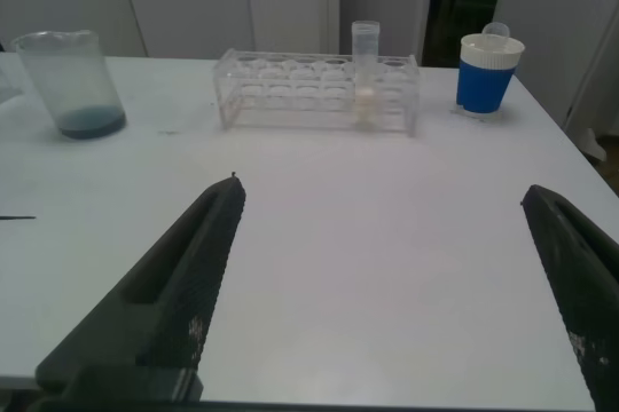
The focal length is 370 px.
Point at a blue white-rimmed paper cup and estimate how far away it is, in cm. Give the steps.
Pixel: (488, 63)
Opposite edges: (487, 112), (493, 34)
Size in pixels = √((493 − 487)² + (112 − 34)²) = 78 px
True size ≈ 9.5 cm
Distance = focal length × true size ÷ size in pixels = 370 × 9.5 ÷ 78 = 45.1 cm
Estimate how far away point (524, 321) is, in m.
0.26
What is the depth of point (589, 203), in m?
0.37
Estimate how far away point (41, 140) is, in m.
0.43
